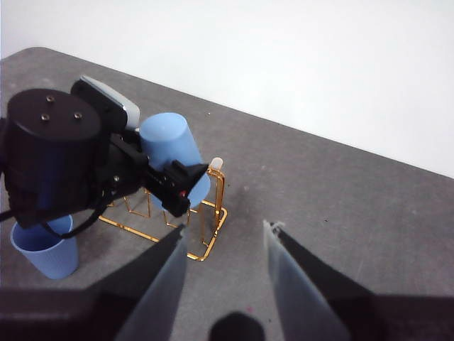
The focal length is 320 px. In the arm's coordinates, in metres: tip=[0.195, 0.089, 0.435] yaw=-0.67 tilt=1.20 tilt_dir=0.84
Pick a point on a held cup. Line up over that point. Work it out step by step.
Held cup: at (171, 152)
Going straight down, the gripper lands: below the image
Offset right in the image ≈ -0.046 m
Offset up in the image ≈ 0.171 m
Image right, in the arm's axes = (cos(yaw), sin(yaw)) = (cos(-0.67), sin(-0.67)) = (0.784, -0.621)
Image up, in the arm's axes = (-sin(yaw), cos(yaw)) = (0.621, 0.784)
Move = offset right × image right + offset up × image up = -0.046 × (0.784, -0.621) + 0.171 × (0.621, 0.784) = (0.070, 0.163) m
New position = tip + move = (0.195, 0.089) + (0.070, 0.163) = (0.265, 0.252) m
Distance to move = √(0.070² + 0.163²) = 0.177 m
Lined up before the move (within 0.02 m)? 0.177 ≥ 0.02, so no
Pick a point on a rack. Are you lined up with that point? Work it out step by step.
Rack: at (216, 206)
Going straight down, the gripper lands: below the image
Offset right in the image ≈ 0.022 m
Offset up in the image ≈ 0.279 m
Image right, in the arm's axes = (cos(yaw), sin(yaw)) = (cos(-0.67), sin(-0.67)) = (0.784, -0.621)
Image up, in the arm's axes = (-sin(yaw), cos(yaw)) = (0.621, 0.784)
Move = offset right × image right + offset up × image up = 0.022 × (0.784, -0.621) + 0.279 × (0.621, 0.784) = (0.191, 0.205) m
New position = tip + move = (0.195, 0.089) + (0.191, 0.205) = (0.386, 0.294) m
Distance to move = √(0.191² + 0.205²) = 0.280 m
Lined up (within 0.02 m)? 0.280 ≥ 0.02, so no
